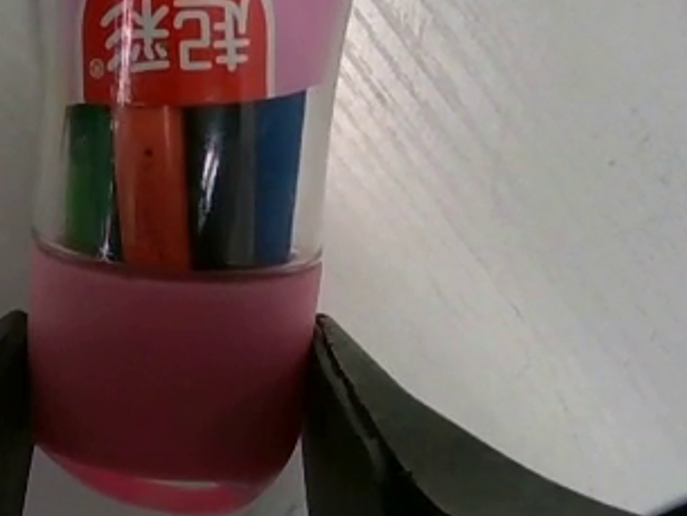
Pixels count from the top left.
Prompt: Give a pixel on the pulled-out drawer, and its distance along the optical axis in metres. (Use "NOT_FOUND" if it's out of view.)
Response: NOT_FOUND

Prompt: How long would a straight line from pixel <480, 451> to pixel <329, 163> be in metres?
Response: 0.072 m

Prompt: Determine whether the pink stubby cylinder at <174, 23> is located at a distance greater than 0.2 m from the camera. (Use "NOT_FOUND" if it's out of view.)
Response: no

